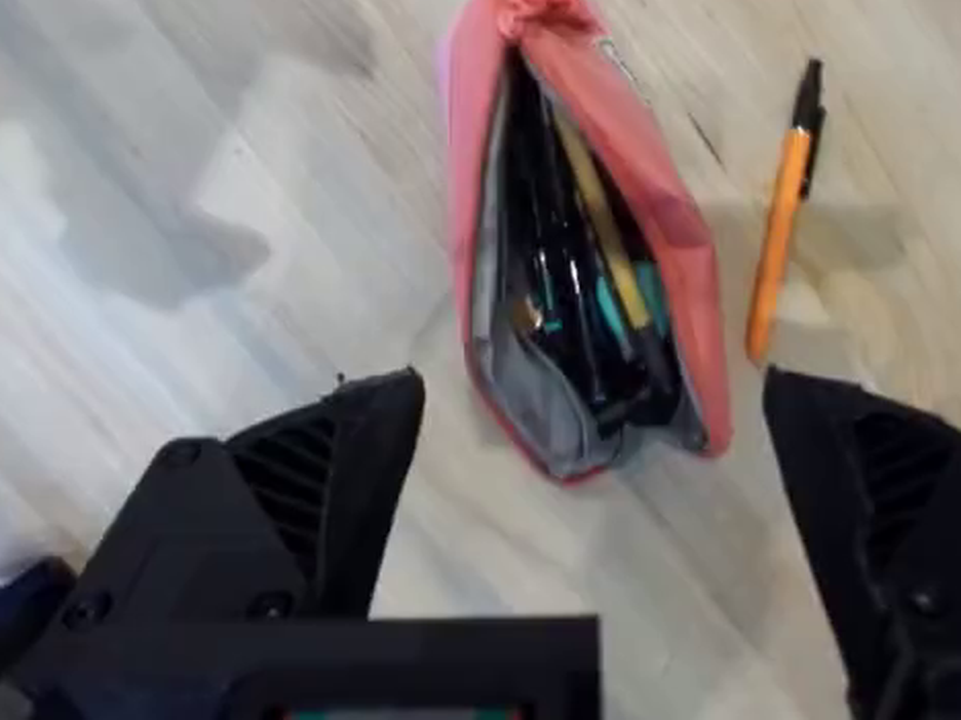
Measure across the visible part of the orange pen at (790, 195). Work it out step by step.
Actual size ≈ 14.4 cm
Endpoints: (755, 362), (818, 63)
Size in the image = √((818 - 755)² + (362 - 63)²) = 306 px
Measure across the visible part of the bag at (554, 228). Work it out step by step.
Actual size ≈ 9.5 cm
Endpoints: (452, 238), (700, 216)
Size in the image = √((700 - 452)² + (238 - 216)²) = 249 px
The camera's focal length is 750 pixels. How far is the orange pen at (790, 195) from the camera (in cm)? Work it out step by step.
Distance from the camera = focal length · actual size / size in the image = 750 · 14.4 / 306 = 35.3 cm
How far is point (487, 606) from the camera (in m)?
0.41
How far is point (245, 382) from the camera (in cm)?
38.8
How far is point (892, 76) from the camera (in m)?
0.36
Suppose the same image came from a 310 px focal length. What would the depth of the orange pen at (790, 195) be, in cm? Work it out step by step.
Distance from the camera = focal length · actual size / size in the image = 310 · 14.4 / 306 = 14.6 cm
